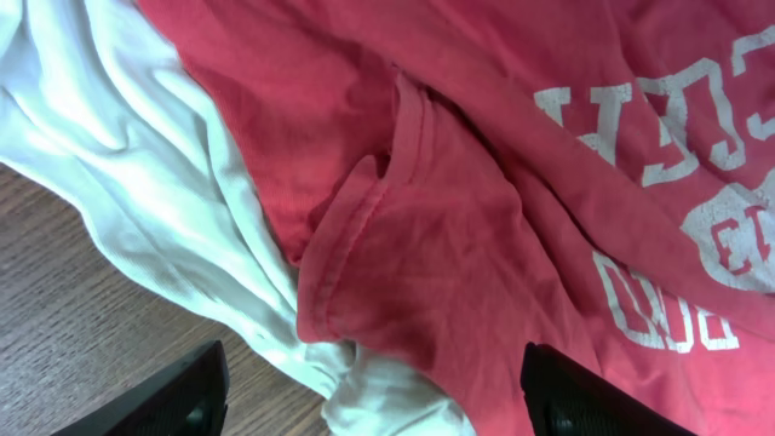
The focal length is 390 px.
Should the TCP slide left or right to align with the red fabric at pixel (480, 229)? right
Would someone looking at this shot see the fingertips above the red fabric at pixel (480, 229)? no
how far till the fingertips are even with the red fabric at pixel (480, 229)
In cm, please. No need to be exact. 7 centimetres
